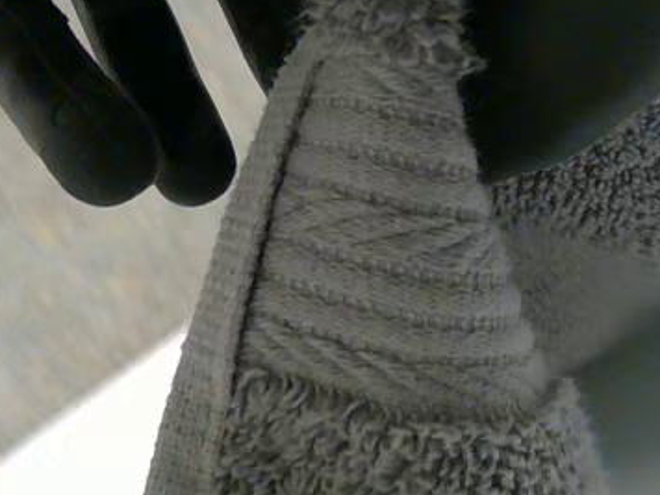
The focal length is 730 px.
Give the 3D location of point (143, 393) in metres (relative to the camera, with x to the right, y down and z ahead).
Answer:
(-0.156, 0.122, 0.614)

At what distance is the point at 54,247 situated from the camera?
62.8 cm

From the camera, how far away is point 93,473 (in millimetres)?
548

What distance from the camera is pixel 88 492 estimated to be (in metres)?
0.53

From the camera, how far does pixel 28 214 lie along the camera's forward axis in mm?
615

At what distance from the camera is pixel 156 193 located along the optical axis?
0.64 m

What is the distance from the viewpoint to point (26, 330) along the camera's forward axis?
639 mm

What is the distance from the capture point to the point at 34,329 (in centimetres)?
64.0

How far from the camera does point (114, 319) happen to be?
0.66 m

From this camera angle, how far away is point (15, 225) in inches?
24.16
